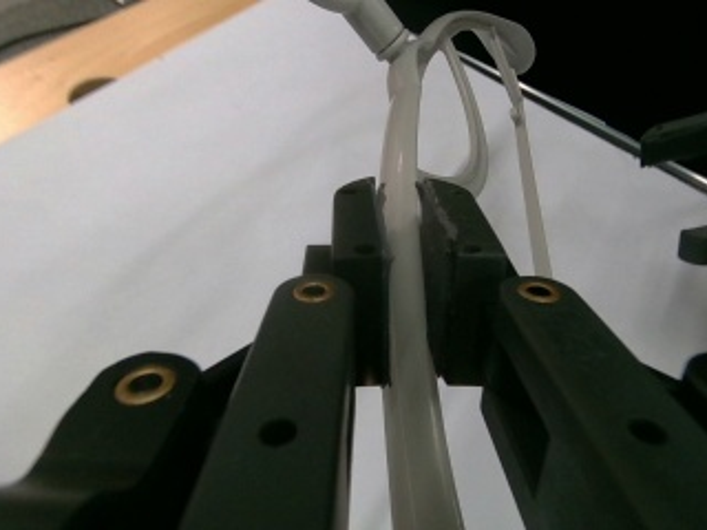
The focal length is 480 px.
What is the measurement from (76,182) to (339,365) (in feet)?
1.061

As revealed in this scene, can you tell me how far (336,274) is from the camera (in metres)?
0.088

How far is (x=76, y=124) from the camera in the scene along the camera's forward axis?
350 mm

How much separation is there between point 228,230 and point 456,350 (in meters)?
0.253

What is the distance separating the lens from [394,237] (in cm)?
10.9

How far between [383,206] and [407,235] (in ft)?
0.040

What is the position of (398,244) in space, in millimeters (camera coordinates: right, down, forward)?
(10, -5, 108)

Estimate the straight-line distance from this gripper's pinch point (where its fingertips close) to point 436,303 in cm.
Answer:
2.0

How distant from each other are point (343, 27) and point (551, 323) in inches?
18.14

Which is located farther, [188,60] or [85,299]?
[188,60]

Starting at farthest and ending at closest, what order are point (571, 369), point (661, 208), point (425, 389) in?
point (661, 208)
point (425, 389)
point (571, 369)

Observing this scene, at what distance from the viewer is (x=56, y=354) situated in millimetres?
263

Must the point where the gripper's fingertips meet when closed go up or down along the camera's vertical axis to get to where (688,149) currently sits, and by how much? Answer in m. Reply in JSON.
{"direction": "up", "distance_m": 0.060}

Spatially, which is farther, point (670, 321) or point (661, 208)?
point (661, 208)

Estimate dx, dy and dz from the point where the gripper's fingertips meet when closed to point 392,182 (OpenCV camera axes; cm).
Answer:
(0.1, -1.7, 1.6)

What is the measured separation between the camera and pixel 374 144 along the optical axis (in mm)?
381

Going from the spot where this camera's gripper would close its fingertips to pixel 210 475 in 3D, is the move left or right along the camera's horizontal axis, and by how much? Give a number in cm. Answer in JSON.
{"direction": "left", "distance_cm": 2.3}

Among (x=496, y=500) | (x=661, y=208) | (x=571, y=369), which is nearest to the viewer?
(x=571, y=369)

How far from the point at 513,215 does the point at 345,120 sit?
15.4 centimetres

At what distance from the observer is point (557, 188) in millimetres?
383

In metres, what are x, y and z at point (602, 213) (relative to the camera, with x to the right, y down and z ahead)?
(0.199, -0.042, 0.375)

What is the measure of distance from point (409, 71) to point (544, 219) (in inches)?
9.53

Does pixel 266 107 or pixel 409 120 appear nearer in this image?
pixel 409 120

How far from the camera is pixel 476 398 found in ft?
0.915

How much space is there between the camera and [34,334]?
0.267 m

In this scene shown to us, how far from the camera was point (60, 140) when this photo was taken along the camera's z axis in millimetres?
341

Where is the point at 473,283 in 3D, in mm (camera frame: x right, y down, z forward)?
(22, 3, 86)
